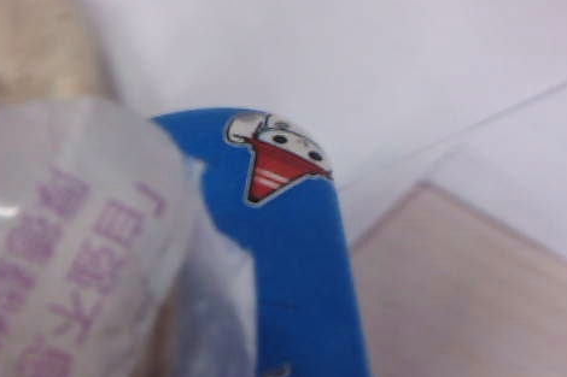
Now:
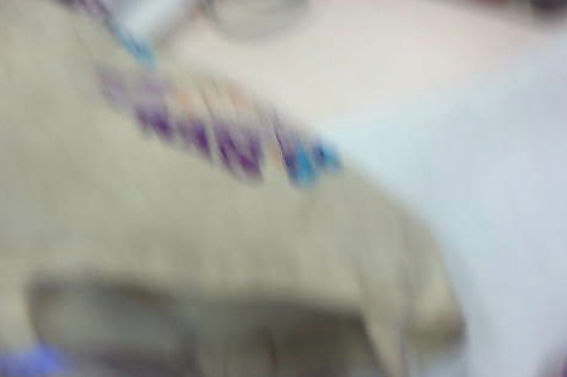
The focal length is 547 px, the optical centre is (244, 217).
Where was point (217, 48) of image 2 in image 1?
out of view
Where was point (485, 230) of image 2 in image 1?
out of view
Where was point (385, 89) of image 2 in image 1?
out of view
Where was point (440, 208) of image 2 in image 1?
out of view
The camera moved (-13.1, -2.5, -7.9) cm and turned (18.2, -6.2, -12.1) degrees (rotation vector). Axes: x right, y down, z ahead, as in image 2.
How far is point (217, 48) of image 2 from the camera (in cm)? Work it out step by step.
In image 1: out of view, so can't triangulate
Depth by eye: about 49.3 cm
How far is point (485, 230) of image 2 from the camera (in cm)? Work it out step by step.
In image 1: out of view, so can't triangulate
Depth by eye: about 31.5 cm
